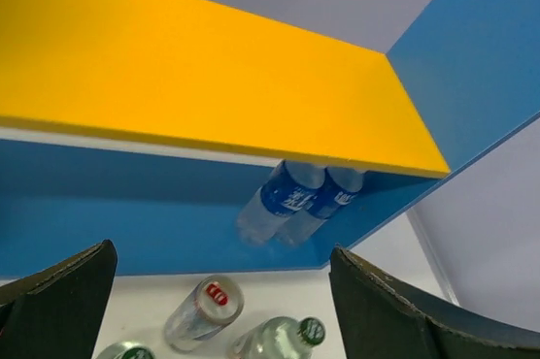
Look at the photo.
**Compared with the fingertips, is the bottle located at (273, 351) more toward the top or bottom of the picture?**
bottom

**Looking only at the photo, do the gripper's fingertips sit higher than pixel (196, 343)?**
yes

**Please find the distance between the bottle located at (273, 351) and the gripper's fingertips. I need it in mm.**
281mm

